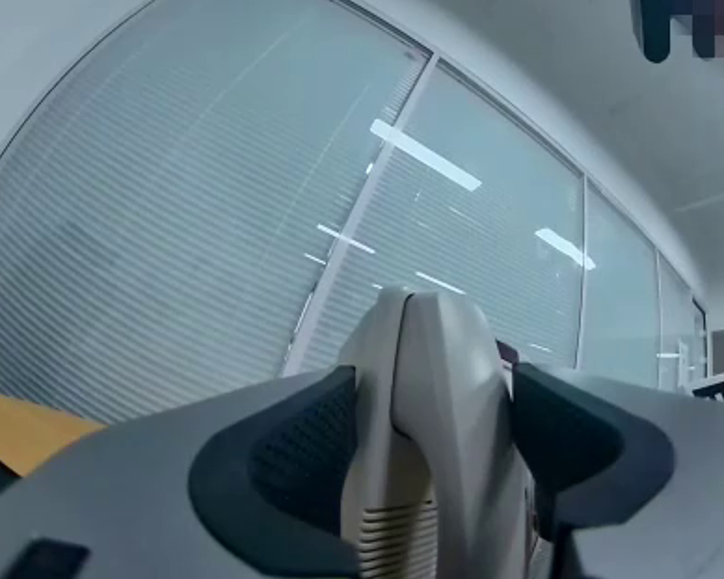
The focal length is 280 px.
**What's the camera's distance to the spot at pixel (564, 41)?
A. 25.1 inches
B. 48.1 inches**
B

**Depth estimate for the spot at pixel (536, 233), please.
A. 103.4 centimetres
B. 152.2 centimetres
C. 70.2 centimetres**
A

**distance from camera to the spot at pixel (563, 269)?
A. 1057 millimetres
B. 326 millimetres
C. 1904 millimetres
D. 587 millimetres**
A

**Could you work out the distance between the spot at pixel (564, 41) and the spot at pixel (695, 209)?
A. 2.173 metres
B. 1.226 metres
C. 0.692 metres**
A

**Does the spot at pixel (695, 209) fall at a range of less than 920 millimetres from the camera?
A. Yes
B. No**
B

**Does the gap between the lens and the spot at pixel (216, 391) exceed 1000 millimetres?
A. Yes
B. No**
B

